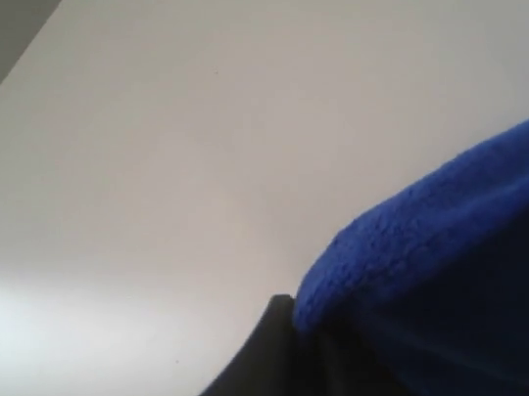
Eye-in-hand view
Along the gripper's own axes, the blue towel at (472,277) is offset from the fingertips by 0.048 m to the right, 0.003 m up and 0.020 m forward.
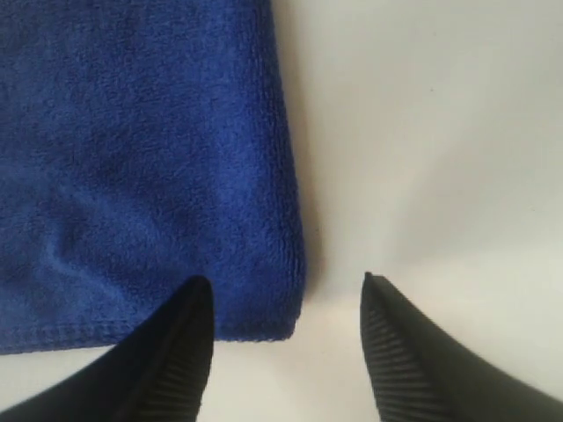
Along the gripper's own axes, the blue towel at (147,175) is offset from the fingertips by 0.045 m to the left, 0.027 m up and 0.035 m forward.
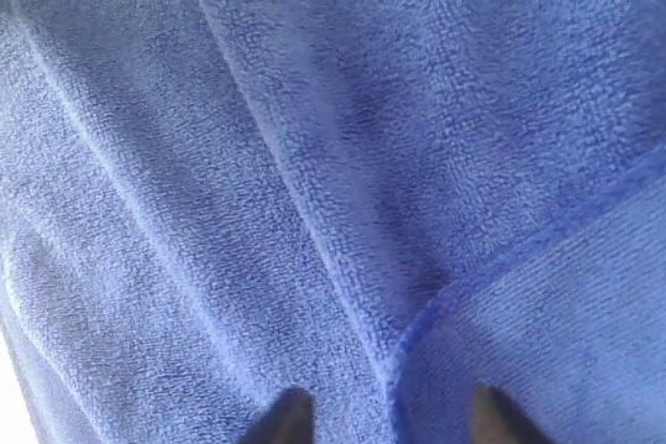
Along the gripper's own axes, the blue towel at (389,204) is offset from the fingertips by 0.000 m to the left, 0.037 m up and 0.036 m forward.
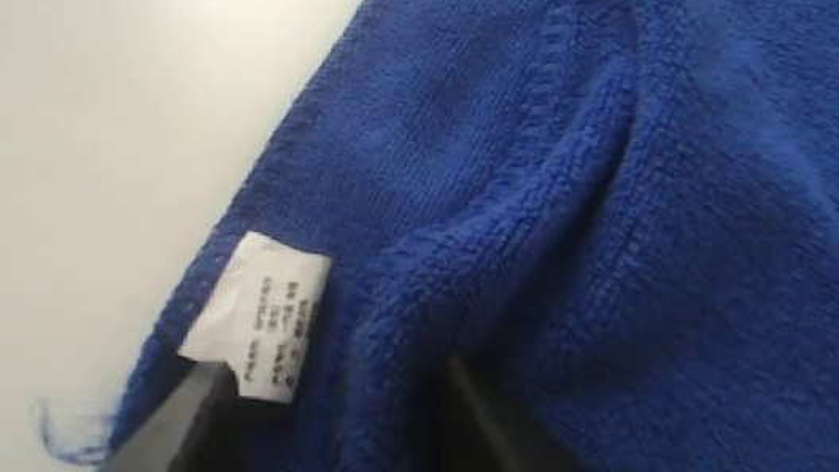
Along the gripper's own axes, the white label is offset from the fingertips by 0.014 m to the left, 0.007 m up and 0.016 m forward.
